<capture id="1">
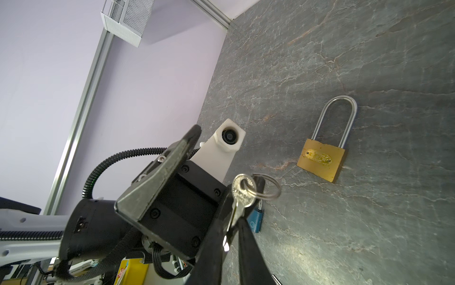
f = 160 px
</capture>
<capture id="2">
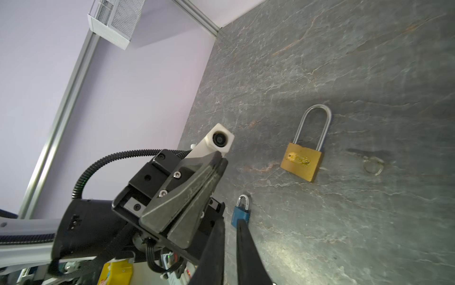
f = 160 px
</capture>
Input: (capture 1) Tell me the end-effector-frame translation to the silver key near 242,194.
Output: right: 0.009 m, up: 0.016 m, forward: 0.009 m
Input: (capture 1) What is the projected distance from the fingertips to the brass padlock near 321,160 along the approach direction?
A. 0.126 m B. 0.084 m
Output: A
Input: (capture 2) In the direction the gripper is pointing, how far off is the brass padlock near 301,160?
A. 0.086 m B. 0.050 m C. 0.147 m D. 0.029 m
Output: C
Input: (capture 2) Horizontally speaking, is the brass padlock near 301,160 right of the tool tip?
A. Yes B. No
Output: A
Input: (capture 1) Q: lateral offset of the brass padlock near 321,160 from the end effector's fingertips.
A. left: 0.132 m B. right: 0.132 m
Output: B
